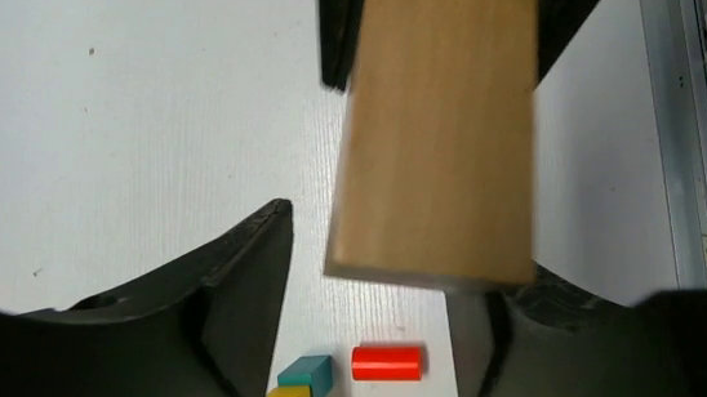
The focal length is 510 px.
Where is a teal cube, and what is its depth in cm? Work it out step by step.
Pixel: (306, 373)
Edges: (294, 362), (330, 390)
Apparent size = √((330 - 294)² + (390 - 362)²) = 46 px
Actual size ≈ 3.4 cm
Distance = focal length × actual size / apparent size = 510 × 3.4 / 46 = 37.7 cm
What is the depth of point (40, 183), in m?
0.461
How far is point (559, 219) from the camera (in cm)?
38.1
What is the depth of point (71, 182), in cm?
45.5
